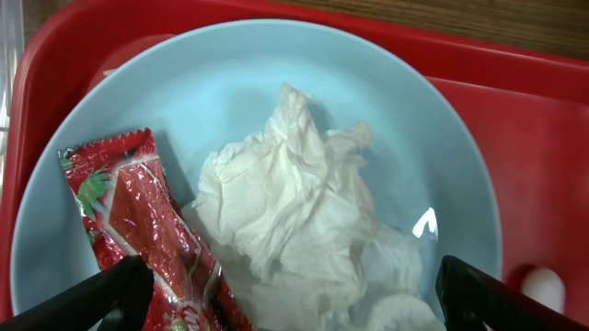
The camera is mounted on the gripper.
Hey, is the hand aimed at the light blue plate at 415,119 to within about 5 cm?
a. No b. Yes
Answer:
a
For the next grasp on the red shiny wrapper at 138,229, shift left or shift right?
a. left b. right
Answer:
a
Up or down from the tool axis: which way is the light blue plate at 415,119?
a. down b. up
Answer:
b
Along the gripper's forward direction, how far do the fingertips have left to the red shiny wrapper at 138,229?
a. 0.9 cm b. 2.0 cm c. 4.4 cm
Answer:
b
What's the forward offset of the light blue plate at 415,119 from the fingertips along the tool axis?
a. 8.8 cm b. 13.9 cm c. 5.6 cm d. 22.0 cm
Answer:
c
